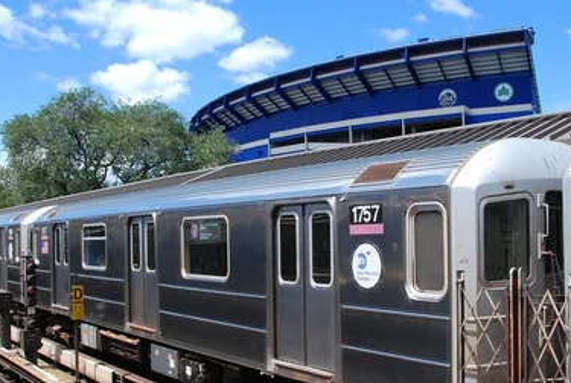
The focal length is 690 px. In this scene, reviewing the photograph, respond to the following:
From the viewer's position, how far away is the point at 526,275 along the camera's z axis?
18.2 feet

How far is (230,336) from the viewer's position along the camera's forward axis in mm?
8267

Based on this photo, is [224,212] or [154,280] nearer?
[224,212]

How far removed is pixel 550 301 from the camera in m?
5.34

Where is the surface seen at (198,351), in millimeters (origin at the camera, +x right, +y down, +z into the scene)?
(-1126, 2083, 9021)

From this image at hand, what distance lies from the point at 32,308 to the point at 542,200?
1142 cm

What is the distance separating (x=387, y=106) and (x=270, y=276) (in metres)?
46.8

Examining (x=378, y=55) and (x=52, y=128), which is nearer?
(x=52, y=128)

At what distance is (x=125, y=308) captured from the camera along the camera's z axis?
11190 mm

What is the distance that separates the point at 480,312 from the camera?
541 cm

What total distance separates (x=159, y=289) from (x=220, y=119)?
5817cm

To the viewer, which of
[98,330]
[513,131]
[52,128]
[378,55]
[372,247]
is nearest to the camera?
[372,247]

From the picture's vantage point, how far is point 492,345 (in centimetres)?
534

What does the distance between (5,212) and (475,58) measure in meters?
35.5

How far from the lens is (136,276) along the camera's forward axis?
1087 centimetres

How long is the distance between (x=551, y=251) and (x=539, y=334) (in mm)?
725

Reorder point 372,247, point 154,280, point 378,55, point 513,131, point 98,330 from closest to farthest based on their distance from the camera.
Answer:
point 372,247 < point 513,131 < point 154,280 < point 98,330 < point 378,55

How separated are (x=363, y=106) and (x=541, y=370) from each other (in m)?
49.9

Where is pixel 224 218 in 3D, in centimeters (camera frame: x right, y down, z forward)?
(-73, 33, 843)

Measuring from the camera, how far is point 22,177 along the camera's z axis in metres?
30.5

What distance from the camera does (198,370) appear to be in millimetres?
9184

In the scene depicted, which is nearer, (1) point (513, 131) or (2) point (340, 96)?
(1) point (513, 131)

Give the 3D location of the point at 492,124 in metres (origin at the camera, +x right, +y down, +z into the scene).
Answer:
(2.81, -0.91, 9.27)
